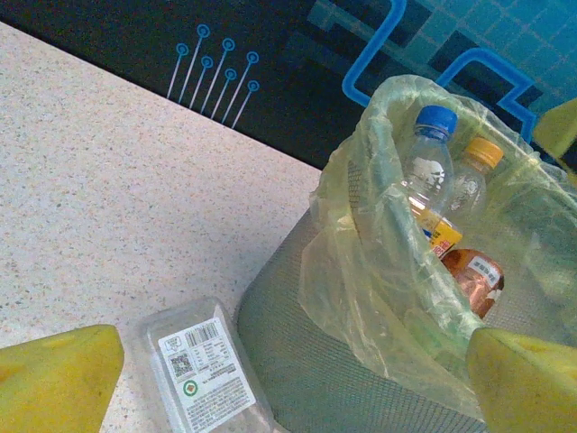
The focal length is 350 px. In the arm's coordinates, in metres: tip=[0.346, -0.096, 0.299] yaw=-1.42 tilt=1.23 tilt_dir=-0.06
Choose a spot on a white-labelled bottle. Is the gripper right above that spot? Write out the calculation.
White-labelled bottle: at (203, 370)
Spot straight below the gripper: below the image
Offset right in the image ≈ 0.045 m
Offset up in the image ≈ 0.058 m
Image right, in the arm's axes = (cos(yaw), sin(yaw)) = (cos(-1.42), sin(-1.42)) = (0.150, -0.989)
Image up, in the arm's axes = (-sin(yaw), cos(yaw)) = (0.989, 0.150)
Move = offset right × image right + offset up × image up = 0.045 × (0.150, -0.989) + 0.058 × (0.989, 0.150) = (0.064, -0.036) m
Goal = tip + move = (0.346, -0.096) + (0.064, -0.036) = (0.410, -0.132) m
Length of the move = √(0.064² + (-0.036)²) = 0.073 m
Lined up (within 0.02 m)? 0.073 ≥ 0.02, so no
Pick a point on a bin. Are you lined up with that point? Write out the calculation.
Bin: at (288, 379)
Spot straight below the gripper: below the image
Offset right in the image ≈ 0.104 m
Offset up in the image ≈ 0.048 m
Image right, in the arm's axes = (cos(yaw), sin(yaw)) = (cos(-1.42), sin(-1.42)) = (0.150, -0.989)
Image up, in the arm's axes = (-sin(yaw), cos(yaw)) = (0.989, 0.150)
Move = offset right × image right + offset up × image up = 0.104 × (0.150, -0.989) + 0.048 × (0.989, 0.150) = (0.063, -0.096) m
Goal = tip + move = (0.346, -0.096) + (0.063, -0.096) = (0.409, -0.192) m
Length of the move = √(0.063² + (-0.096)²) = 0.115 m
Lined up (within 0.02 m)? 0.115 ≥ 0.02, so no
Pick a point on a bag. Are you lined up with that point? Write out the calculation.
Bag: at (361, 262)
Spot straight below the gripper: below the image
Offset right in the image ≈ 0.061 m
Offset up in the image ≈ 0.065 m
Image right, in the arm's axes = (cos(yaw), sin(yaw)) = (cos(-1.42), sin(-1.42)) = (0.150, -0.989)
Image up, in the arm's axes = (-sin(yaw), cos(yaw)) = (0.989, 0.150)
Move = offset right × image right + offset up × image up = 0.061 × (0.150, -0.989) + 0.065 × (0.989, 0.150) = (0.073, -0.051) m
Goal = tip + move = (0.346, -0.096) + (0.073, -0.051) = (0.419, -0.147) m
Length of the move = √(0.073² + (-0.051)²) = 0.089 m
Lined up (within 0.02 m)? 0.089 ≥ 0.02, so no
